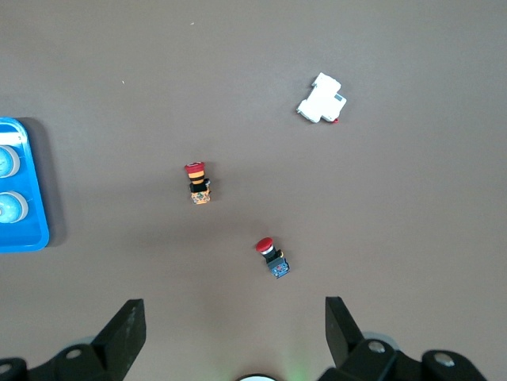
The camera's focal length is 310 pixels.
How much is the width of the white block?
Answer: Close to 6.2 cm.
